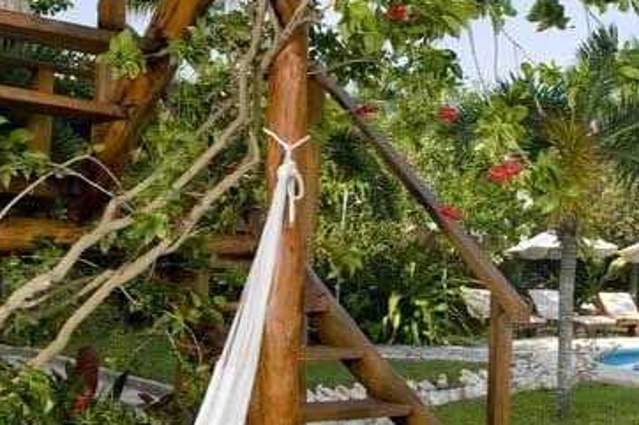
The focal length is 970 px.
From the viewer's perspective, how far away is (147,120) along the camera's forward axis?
12.6 ft

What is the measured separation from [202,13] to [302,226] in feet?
2.84

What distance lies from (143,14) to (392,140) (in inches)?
575

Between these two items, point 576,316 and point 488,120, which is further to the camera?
point 576,316

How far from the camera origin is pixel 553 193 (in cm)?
283

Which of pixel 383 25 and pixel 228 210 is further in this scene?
pixel 228 210

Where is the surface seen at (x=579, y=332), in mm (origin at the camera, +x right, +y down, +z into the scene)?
(3658, 1687, 13383)

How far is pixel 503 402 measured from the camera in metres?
3.26

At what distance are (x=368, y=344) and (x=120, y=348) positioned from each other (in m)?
0.90

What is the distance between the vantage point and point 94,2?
3683 mm

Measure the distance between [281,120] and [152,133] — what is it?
1.31 feet

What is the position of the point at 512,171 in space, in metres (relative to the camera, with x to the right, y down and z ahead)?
(0.56, -0.12, 2.79)

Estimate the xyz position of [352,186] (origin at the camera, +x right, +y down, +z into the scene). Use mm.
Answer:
(172, -137, 5073)

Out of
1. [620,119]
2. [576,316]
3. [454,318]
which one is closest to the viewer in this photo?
[620,119]

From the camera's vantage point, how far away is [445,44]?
2.84 meters

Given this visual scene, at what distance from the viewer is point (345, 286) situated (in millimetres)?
10607

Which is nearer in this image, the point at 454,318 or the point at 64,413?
the point at 64,413

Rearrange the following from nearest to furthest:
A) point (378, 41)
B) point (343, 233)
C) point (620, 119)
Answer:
1. point (378, 41)
2. point (620, 119)
3. point (343, 233)

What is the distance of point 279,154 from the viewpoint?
2.94 meters

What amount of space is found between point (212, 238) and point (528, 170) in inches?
58.0

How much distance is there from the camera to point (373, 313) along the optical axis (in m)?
10.4

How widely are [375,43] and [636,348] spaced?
1079 centimetres

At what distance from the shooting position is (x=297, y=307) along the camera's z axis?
9.70ft
